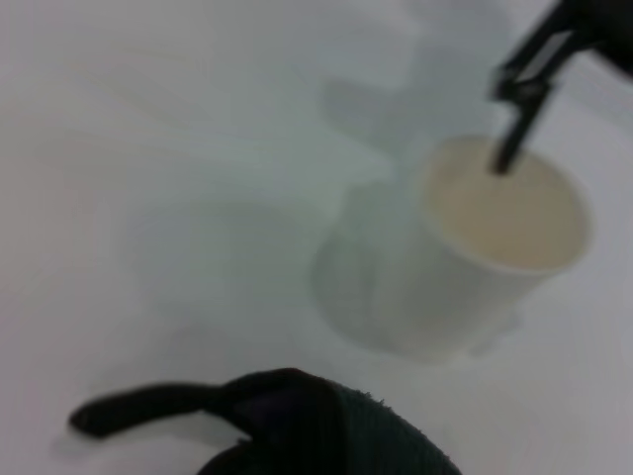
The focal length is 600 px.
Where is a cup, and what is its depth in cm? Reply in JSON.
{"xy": [458, 294], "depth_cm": 21.7}
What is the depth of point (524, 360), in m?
0.279
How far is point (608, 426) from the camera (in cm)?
26.8
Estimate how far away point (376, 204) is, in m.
0.320
